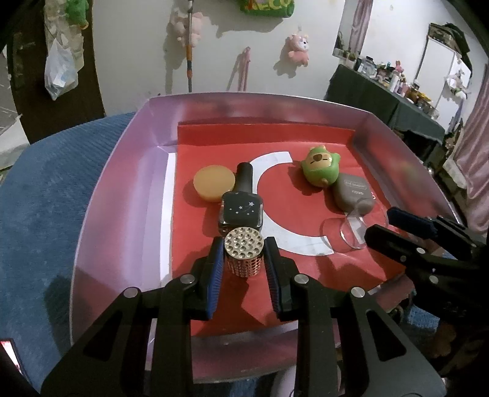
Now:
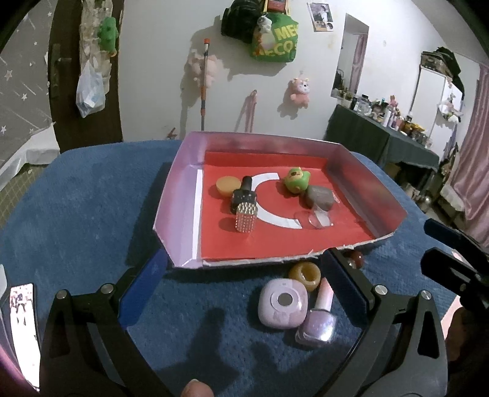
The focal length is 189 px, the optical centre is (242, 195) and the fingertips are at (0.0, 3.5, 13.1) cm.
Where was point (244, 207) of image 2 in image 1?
[241, 238]
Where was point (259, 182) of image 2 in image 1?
[264, 169]
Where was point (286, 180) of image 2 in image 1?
[305, 167]
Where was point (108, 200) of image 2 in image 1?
[53, 219]
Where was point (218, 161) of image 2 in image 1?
[200, 138]
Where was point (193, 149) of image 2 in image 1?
[158, 122]
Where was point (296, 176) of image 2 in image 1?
[323, 163]
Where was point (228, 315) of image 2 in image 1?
out of view
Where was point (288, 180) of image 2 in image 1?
[309, 168]
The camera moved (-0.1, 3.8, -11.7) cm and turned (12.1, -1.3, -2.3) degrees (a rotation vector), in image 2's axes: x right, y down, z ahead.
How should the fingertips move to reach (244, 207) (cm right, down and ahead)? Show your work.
Match in image 1: (241, 238)
Lens distortion: small
With the camera's turn undone = (241, 238) rotated by (-12.1, 1.3, 2.3) degrees = (243, 283)
Shift in y = 283 − 207 = 76 px
Pixels from centre = 283 − 195 = 88 px
Depth = (focal length × move down − pixels from centre × move ahead) ÷ shift = (189 × 3.8 − 88 × (-11.7)) ÷ 76 = (718.2 − (-1029.6)) ÷ 76 = 1747.8 ÷ 76 = 23.0 cm
Right of the camera = (x − centre x) × depth ÷ focal length = (244 − 242) × 23.0 ÷ 189 = 0.2 cm
Down from the camera = (y − centre y) × depth ÷ focal length = (207 − 195) × 23.0 ÷ 189 = 1.5 cm
Offset = (right, down, depth) − fingertips = (0.2, 1.5, 23.0) − (0.0, 3.5, 13.1) = (0.2, -2.0, 9.9) cm
Would closing now pinch that exact spot? no
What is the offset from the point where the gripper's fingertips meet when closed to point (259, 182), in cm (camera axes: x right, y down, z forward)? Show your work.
Match in image 1: (264, 169)
Lens distortion: small
With the camera's turn undone = (264, 169) rotated by (-12.1, 1.3, 2.3) degrees = (268, 210)
Shift in y = 210 − 182 = 28 px
Pixels from centre = 210 − 195 = 15 px
Depth = (focal length × move down − pixels from centre × move ahead) ÷ shift = (189 × 3.8 − 15 × (-11.7)) ÷ 28 = (718.2 − (-175.5)) ÷ 28 = 893.7 ÷ 28 = 31.9 cm
Right of the camera = (x − centre x) × depth ÷ focal length = (259 − 242) × 31.9 ÷ 189 = 2.9 cm
Down from the camera = (y − centre y) × depth ÷ focal length = (182 − 195) × 31.9 ÷ 189 = -2.2 cm
Offset = (right, down, depth) − fingertips = (2.9, -2.2, 31.9) − (0.0, 3.5, 13.1) = (2.9, -5.7, 18.8) cm
Would closing now pinch that exact spot? no
